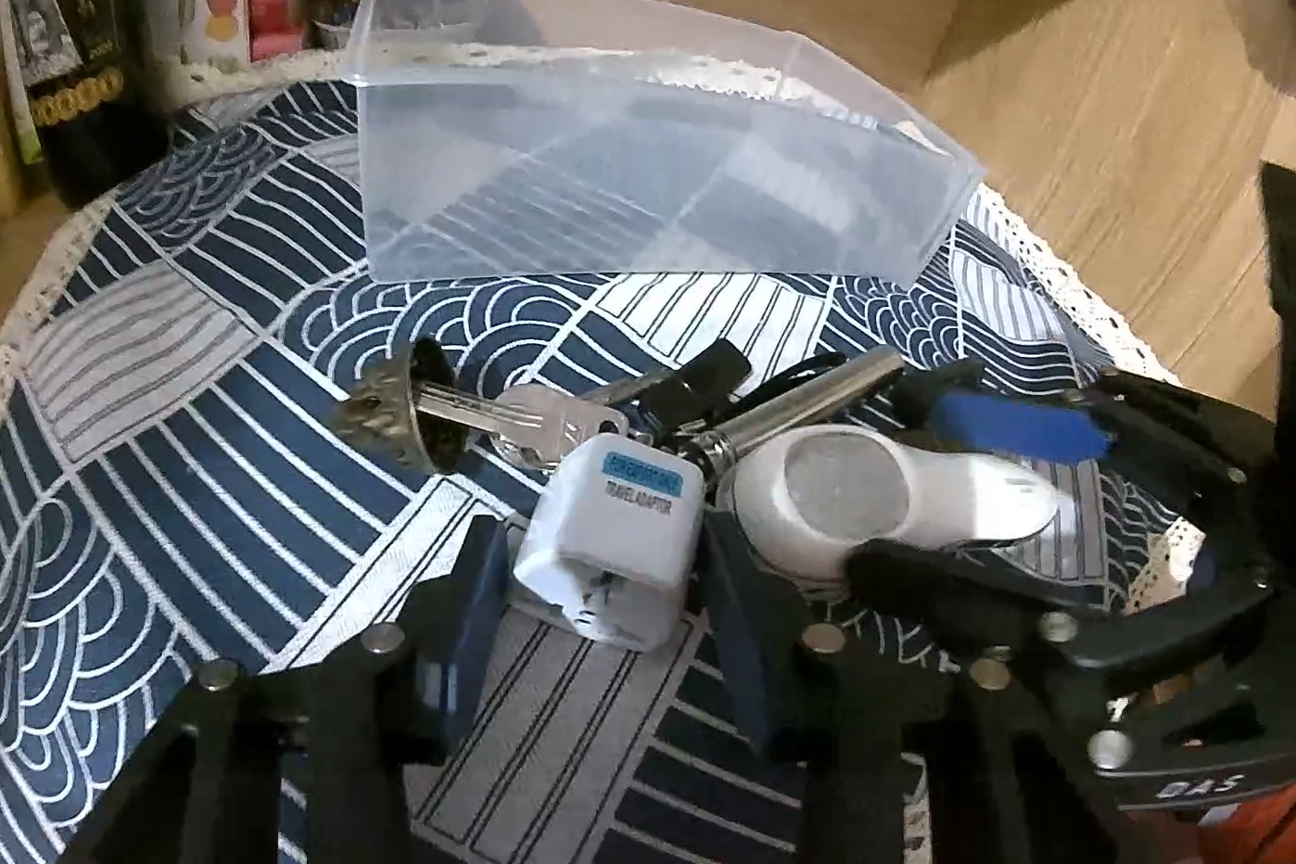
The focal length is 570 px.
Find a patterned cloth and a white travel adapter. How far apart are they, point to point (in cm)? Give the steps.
Patterned cloth: at (170, 474), depth ~ 11.4 cm
White travel adapter: at (614, 534), depth ~ 10.0 cm
Offset in the image plane ~ 11.3 cm
Depth offset = 11.4 - 10.0 = 1.4 cm
Total distance = sqrt(offset in the image plane**2 + depth offset**2) = sqrt(11.3**2 + 1.4**2) = 11.4 cm
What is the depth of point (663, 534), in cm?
10.2
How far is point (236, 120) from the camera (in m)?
0.219
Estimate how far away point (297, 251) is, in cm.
17.4
